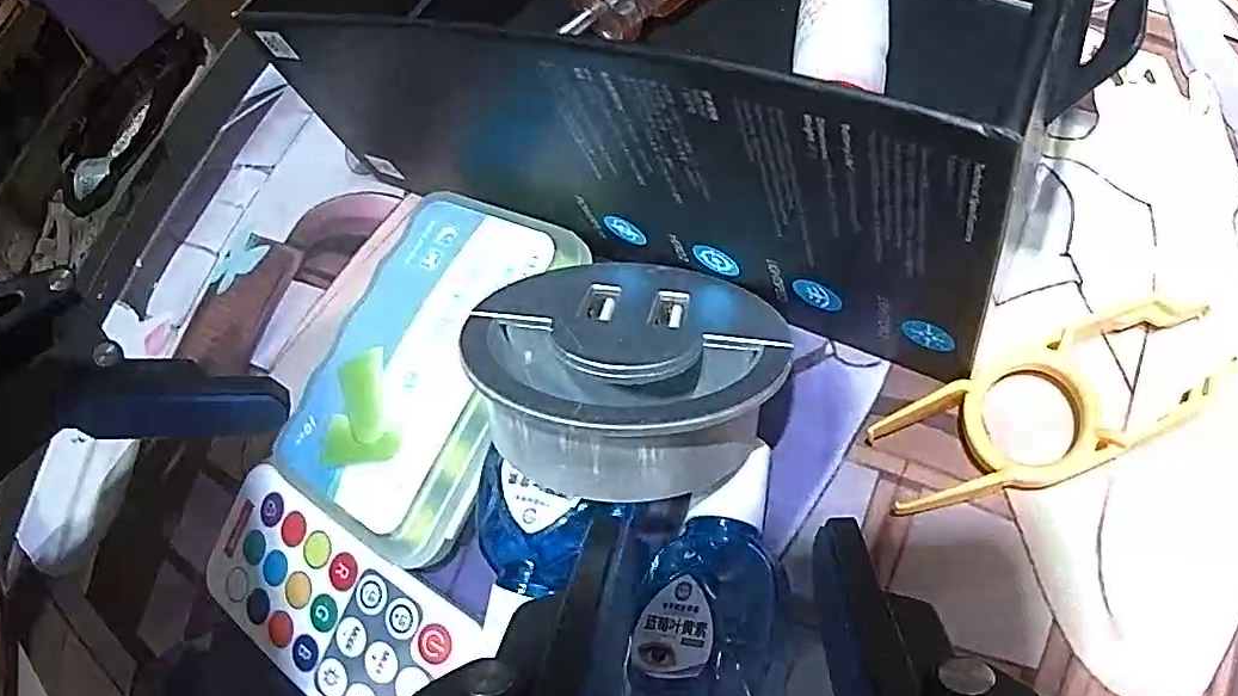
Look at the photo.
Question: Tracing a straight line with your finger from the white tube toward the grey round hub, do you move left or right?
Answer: left

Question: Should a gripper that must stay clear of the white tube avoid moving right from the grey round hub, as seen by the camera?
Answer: yes

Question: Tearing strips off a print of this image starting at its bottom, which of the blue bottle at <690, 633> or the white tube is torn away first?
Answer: the blue bottle

